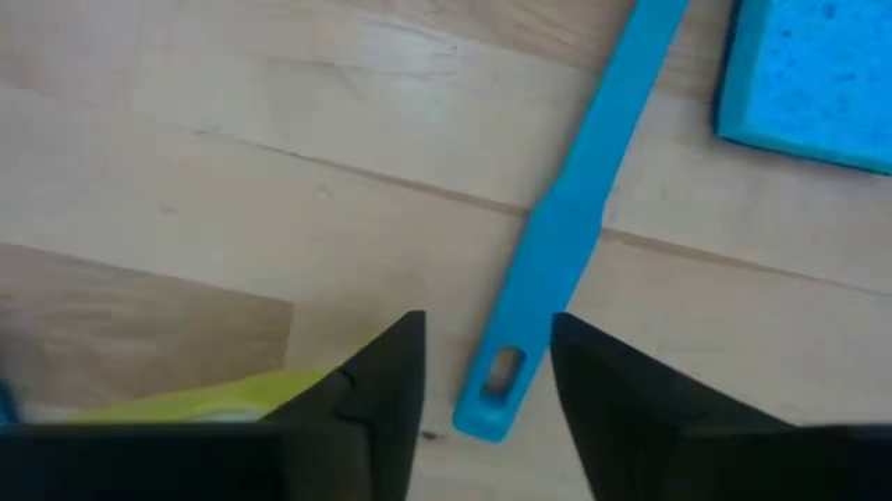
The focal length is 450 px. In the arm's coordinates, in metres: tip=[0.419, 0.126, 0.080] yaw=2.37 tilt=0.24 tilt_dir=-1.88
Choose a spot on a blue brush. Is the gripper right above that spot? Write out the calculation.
Blue brush: at (559, 265)
Spot straight below the gripper: (493, 290)
Offset right in the image ~ 0.021 m
Offset up in the image ~ 0.009 m
Image right, in the arm's axes = (cos(yaw), sin(yaw)) = (cos(2.37), sin(2.37)) = (-0.717, 0.697)
Image up, in the arm's axes = (-sin(yaw), cos(yaw)) = (-0.697, -0.717)
Move = offset right * image right + offset up * image up = 0.021 * (-0.717, 0.697) + 0.009 * (-0.697, -0.717) = (-0.021, 0.008) m
Goal = tip + move = (0.419, 0.126) + (-0.021, 0.008) = (0.398, 0.134) m
Length of the move = sqrt((-0.021)**2 + 0.008**2) = 0.022 m
Lined up (within 0.02 m)? 0.022 >= 0.02, so no
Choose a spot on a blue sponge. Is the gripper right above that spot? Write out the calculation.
Blue sponge: at (817, 77)
Spot straight below the gripper: (493, 290)
Offset right in the image ~ 0.091 m
Offset up in the image ~ 0.065 m
Image right, in the arm's axes = (cos(yaw), sin(yaw)) = (cos(2.37), sin(2.37)) = (-0.717, 0.697)
Image up, in the arm's axes = (-sin(yaw), cos(yaw)) = (-0.697, -0.717)
Move = offset right * image right + offset up * image up = 0.091 * (-0.717, 0.697) + 0.065 * (-0.697, -0.717) = (-0.111, 0.017) m
Goal = tip + move = (0.419, 0.126) + (-0.111, 0.017) = (0.308, 0.143) m
Length of the move = sqrt((-0.111)**2 + 0.017**2) = 0.112 m
Lined up (within 0.02 m)? 0.112 >= 0.02, so no
